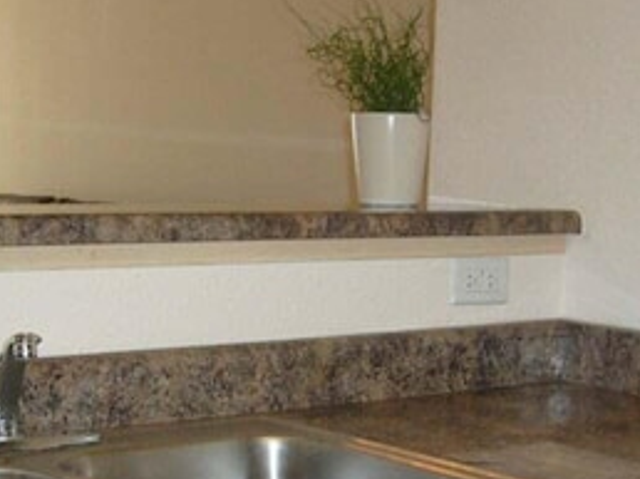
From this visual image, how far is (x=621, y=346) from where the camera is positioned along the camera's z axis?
2306 mm

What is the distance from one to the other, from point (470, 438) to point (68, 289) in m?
0.53

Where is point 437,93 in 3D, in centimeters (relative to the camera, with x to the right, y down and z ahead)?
(19, -23, 256)

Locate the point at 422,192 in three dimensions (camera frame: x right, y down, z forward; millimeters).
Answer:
(157, -71, 2423)

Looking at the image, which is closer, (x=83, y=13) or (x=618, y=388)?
(x=618, y=388)

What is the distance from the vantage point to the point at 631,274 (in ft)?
7.51

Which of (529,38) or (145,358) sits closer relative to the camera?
(145,358)

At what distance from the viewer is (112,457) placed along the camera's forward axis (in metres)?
1.80

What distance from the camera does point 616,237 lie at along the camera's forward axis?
2306 mm

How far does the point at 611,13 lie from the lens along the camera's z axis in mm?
2280

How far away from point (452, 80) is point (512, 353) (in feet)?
1.52

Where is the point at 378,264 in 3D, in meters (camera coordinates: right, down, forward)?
(0.08, 0.04, 2.20)

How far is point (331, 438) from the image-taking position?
192 cm

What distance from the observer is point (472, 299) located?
7.59 ft

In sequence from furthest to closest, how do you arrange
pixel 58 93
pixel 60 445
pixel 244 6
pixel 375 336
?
pixel 58 93 > pixel 244 6 > pixel 375 336 > pixel 60 445

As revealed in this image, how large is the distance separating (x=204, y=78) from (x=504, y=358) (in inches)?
147

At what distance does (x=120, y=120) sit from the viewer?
646 centimetres

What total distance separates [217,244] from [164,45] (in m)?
4.24

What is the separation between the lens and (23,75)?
721cm

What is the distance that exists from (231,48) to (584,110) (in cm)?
355

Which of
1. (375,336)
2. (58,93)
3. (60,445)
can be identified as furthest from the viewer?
(58,93)

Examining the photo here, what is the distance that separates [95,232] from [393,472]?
18.0 inches
